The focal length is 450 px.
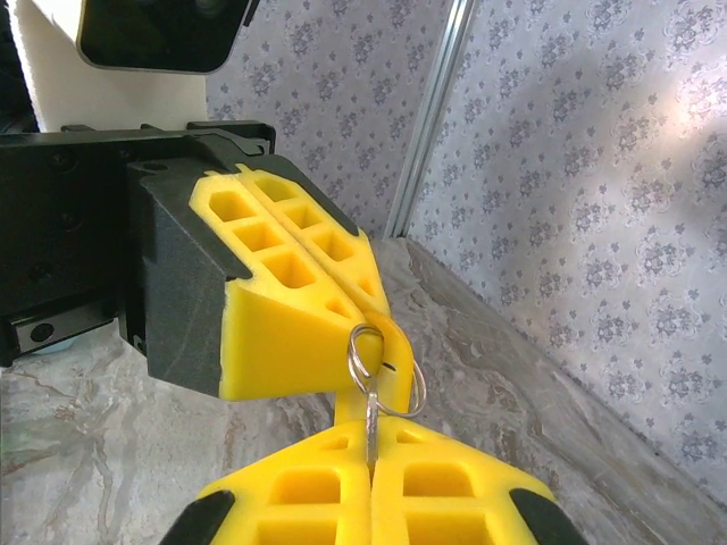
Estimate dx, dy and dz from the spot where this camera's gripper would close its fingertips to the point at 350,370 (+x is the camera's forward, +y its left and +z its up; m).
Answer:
(0.011, 0.004, 0.013)

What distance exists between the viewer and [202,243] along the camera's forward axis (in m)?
0.098

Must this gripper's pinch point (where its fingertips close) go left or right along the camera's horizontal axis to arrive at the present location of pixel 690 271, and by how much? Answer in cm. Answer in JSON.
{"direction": "right", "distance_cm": 42.5}

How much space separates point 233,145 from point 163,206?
4.0 cm

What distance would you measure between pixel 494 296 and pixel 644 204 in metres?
0.307

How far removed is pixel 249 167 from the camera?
128 mm

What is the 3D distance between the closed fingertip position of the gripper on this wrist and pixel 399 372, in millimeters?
18

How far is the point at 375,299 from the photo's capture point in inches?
4.40

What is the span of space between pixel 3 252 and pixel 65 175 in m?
0.023

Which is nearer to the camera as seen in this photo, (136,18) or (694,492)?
(136,18)

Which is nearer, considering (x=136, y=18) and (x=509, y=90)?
(x=136, y=18)

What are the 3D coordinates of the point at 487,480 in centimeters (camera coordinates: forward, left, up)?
(6.5, -1.8, -3.1)

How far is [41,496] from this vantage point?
40.2cm

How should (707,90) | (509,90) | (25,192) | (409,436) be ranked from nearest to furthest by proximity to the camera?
(409,436), (25,192), (707,90), (509,90)

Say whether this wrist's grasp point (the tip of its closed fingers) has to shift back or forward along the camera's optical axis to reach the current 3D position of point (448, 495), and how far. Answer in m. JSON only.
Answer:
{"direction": "back", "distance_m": 0.019}

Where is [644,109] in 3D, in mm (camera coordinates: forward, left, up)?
(592, -377, 221)

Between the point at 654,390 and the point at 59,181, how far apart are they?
742 millimetres

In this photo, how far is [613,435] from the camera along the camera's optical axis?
625 mm

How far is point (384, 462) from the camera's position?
7.1 centimetres

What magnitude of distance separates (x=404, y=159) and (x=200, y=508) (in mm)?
923

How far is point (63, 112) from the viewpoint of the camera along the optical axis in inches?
4.70

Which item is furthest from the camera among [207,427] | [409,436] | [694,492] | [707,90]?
[694,492]

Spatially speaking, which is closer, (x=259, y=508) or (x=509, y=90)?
(x=259, y=508)

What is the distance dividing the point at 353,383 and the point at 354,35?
741mm

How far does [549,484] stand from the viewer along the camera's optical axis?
53.3cm

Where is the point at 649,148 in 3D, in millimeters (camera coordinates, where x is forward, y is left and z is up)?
(594, -384, 169)

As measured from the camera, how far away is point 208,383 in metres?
0.111
